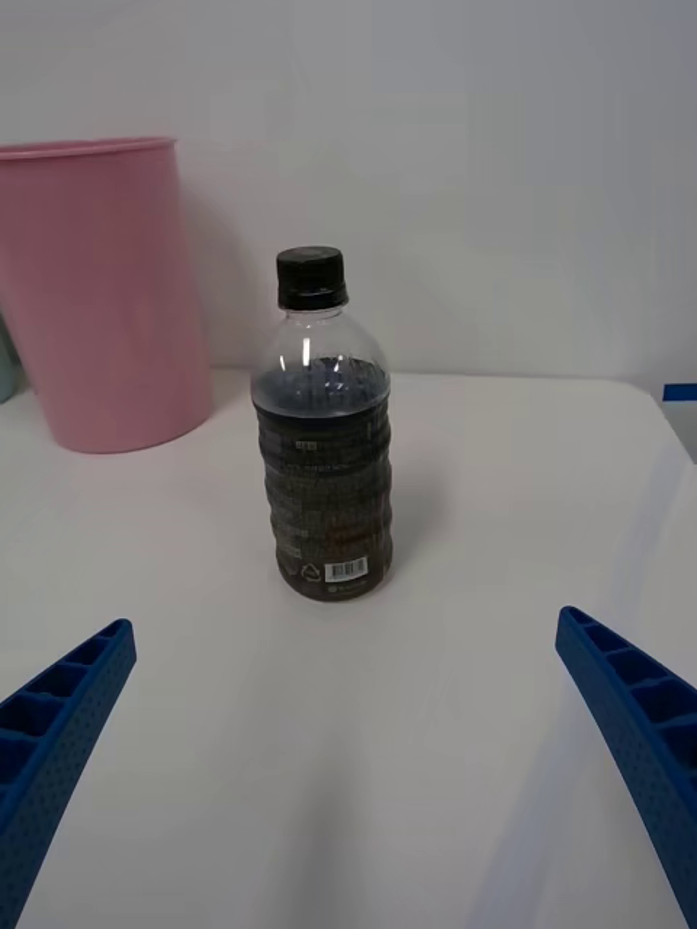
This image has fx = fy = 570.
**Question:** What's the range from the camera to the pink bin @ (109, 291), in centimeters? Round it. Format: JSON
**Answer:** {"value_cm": 41}

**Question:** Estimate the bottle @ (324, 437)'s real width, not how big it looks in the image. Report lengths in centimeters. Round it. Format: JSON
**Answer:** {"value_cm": 6}

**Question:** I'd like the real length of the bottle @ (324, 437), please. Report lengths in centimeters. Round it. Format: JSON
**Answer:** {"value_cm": 18}

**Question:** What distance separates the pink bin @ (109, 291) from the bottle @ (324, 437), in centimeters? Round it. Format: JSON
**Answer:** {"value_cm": 25}

